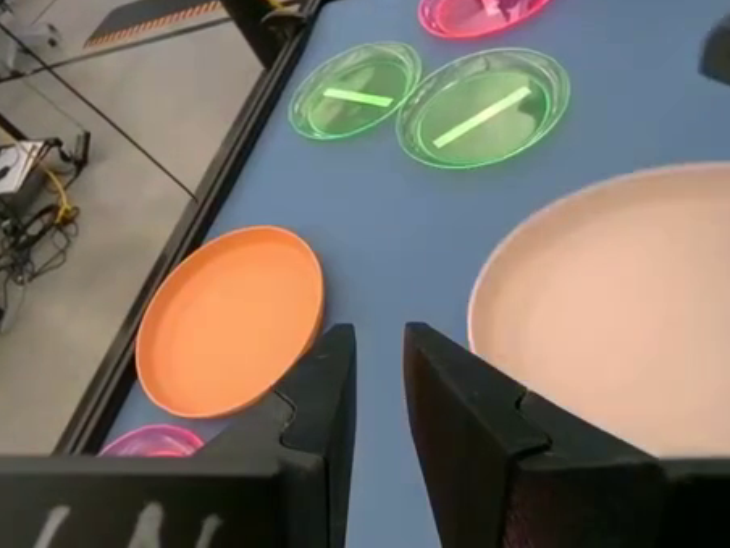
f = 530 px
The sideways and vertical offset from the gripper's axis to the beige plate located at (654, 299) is 18.9 cm right and 7.4 cm down.
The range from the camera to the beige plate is 31.7 cm.
